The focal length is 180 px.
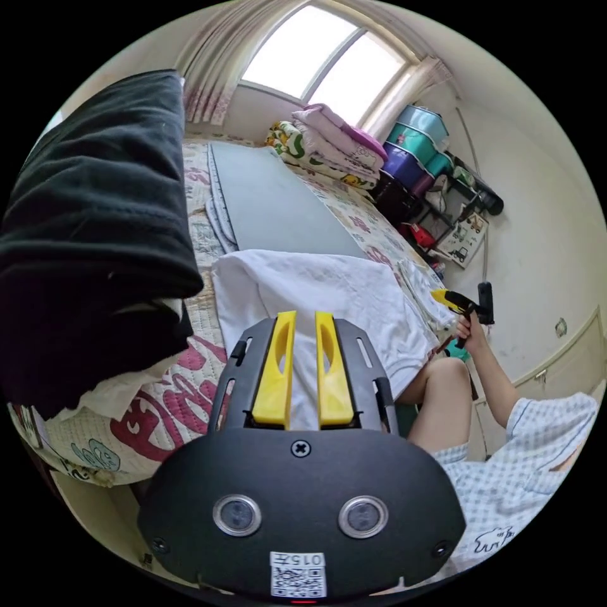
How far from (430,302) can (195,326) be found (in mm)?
843

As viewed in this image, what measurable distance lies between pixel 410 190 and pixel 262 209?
2032mm

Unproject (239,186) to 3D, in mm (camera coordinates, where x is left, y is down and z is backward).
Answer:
(220, -419, -495)

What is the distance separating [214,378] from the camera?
0.204 meters

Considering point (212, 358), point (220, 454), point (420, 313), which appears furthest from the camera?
point (420, 313)

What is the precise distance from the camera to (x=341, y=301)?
37.9cm

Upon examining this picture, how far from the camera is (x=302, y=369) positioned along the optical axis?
0.820ft

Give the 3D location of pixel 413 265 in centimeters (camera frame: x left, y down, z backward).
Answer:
(-51.8, -20.7, -73.5)

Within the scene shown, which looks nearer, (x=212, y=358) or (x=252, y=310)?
(x=212, y=358)

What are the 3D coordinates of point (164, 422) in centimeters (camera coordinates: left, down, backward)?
(16.5, 13.3, -14.2)

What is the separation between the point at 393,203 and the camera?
163.5 centimetres

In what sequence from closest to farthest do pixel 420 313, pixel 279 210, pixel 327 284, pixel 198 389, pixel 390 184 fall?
pixel 198 389 → pixel 327 284 → pixel 279 210 → pixel 420 313 → pixel 390 184

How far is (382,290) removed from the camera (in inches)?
20.04

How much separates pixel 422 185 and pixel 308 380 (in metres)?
2.360

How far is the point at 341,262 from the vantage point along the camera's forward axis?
1.530 ft

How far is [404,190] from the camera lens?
151.1cm

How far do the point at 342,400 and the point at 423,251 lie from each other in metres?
2.225

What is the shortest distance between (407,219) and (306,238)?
2130 millimetres

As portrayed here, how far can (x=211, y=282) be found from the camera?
0.292 m

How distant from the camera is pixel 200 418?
16.8 centimetres

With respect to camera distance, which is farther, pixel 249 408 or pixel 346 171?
pixel 346 171

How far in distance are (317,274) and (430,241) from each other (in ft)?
6.547

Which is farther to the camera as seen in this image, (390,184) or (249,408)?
(390,184)
